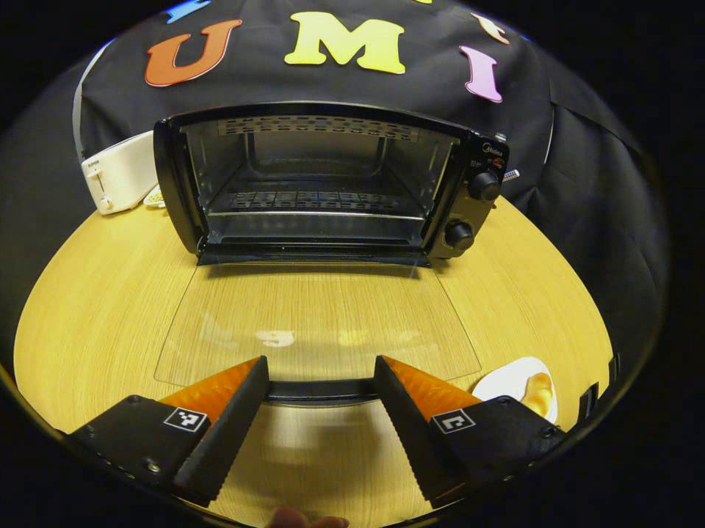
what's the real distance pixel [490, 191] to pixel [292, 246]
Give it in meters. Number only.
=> 0.221
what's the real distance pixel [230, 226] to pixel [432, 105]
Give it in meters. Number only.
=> 0.707
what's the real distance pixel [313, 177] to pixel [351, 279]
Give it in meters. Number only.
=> 0.230
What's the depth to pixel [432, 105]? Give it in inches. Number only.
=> 20.9
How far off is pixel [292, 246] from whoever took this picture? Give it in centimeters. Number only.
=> 24.8
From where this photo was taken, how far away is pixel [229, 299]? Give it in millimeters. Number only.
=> 218
